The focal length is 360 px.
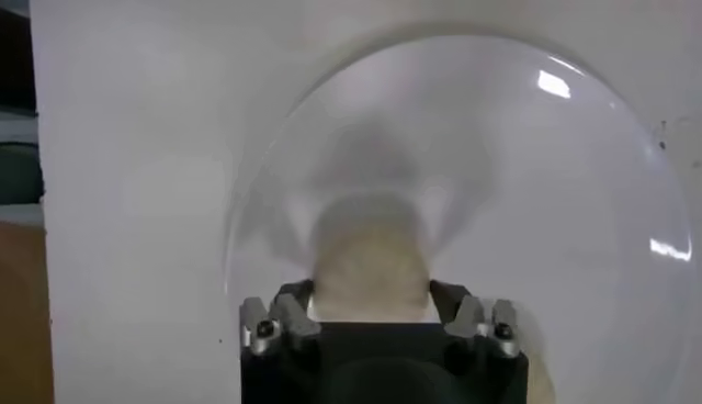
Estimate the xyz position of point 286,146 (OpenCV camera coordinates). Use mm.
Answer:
(-45, -37, 236)

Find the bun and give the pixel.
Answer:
[368, 269]

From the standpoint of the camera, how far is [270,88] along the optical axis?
9.58 inches

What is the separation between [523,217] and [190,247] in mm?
232

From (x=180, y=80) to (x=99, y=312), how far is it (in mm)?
164

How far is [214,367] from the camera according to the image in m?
0.243

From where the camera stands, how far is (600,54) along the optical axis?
257mm

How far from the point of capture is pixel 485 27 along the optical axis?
0.824ft

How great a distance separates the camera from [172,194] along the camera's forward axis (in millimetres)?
241

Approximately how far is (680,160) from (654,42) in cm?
8.8

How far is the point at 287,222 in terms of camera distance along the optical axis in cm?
24.2

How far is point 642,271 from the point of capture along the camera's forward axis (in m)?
0.250

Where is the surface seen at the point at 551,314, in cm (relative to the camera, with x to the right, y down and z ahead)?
(13.9, 7.9, 25.3)

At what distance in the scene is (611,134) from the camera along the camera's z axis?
0.240 meters

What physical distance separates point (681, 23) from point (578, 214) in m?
0.161
